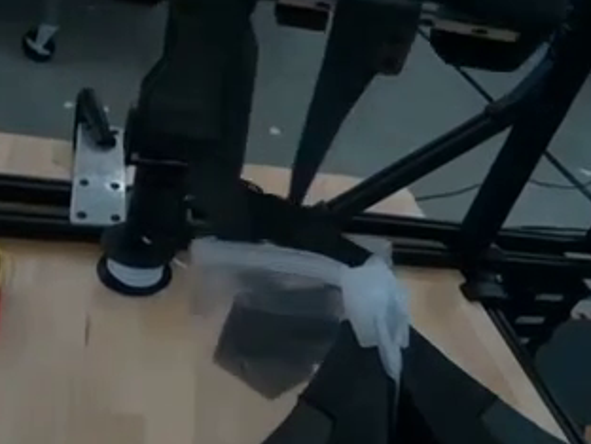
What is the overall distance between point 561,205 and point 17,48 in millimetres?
2502

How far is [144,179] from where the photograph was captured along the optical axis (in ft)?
1.838

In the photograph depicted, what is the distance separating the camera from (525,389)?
586mm

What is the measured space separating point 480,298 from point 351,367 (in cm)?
63.9

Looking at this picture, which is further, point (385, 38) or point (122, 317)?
point (122, 317)

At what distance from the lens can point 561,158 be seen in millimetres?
3307

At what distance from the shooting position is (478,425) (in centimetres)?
6.6

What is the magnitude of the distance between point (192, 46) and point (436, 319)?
484mm

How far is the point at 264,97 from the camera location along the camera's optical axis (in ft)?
9.551

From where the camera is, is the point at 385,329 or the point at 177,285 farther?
the point at 177,285

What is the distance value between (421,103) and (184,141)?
3033mm

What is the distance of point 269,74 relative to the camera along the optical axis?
10.349ft

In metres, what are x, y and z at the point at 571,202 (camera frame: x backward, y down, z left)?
(-2.903, -0.096, -1.339)

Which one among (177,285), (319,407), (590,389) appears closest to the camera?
(319,407)

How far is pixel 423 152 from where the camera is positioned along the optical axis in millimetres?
627

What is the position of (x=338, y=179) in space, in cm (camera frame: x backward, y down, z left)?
(-81.4, -5.6, -5.8)

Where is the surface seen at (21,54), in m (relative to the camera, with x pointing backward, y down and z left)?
(-2.550, -0.678, 1.104)

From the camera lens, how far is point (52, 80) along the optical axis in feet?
8.019

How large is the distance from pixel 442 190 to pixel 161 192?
202.9cm

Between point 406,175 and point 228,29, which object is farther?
point 406,175

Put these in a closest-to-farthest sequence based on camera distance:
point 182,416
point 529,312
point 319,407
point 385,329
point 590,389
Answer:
1. point 319,407
2. point 385,329
3. point 182,416
4. point 529,312
5. point 590,389

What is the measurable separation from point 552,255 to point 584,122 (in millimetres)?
3593

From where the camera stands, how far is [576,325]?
195.1cm
